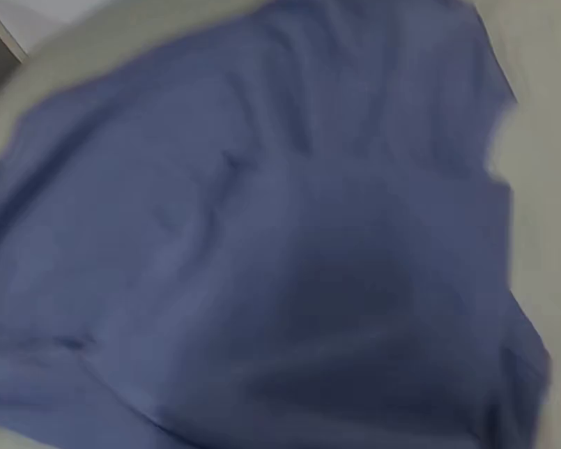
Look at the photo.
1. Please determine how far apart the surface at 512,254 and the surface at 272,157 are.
About 14.3 cm
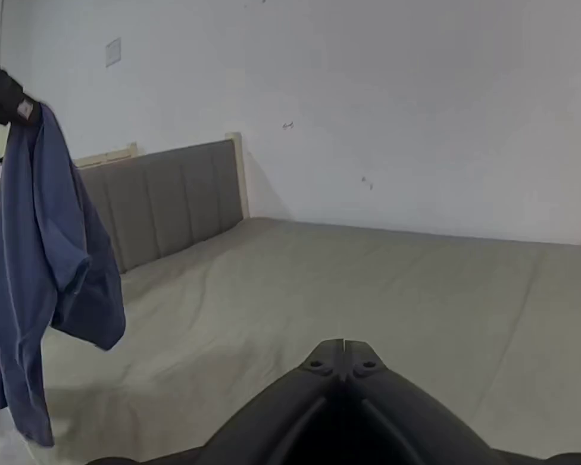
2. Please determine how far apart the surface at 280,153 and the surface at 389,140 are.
About 47.8 cm
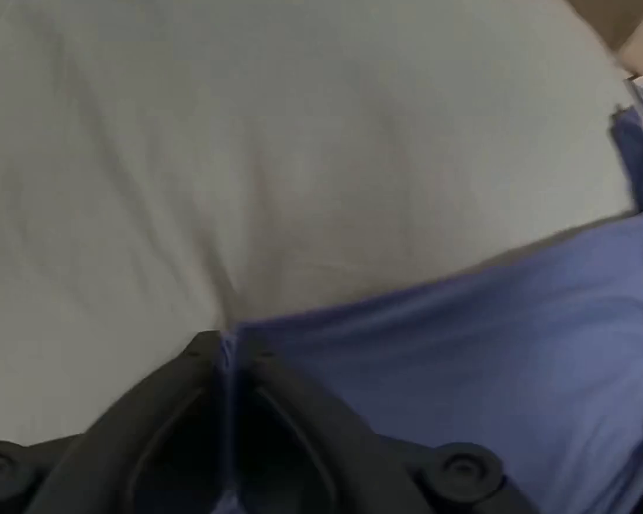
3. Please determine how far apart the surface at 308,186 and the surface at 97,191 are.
About 9.0 cm
